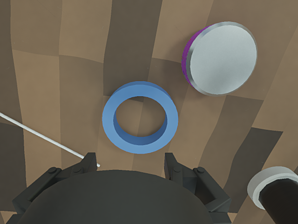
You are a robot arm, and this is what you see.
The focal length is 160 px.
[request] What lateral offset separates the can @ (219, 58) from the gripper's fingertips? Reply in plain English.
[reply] The lateral move that lines the hand up with the can @ (219, 58) is 10cm right.
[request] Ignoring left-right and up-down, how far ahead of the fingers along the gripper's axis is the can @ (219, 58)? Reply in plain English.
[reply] The approach-axis offset between the TCP and the can @ (219, 58) is 9cm.
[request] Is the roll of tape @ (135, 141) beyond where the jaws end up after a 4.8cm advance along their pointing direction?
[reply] Yes.
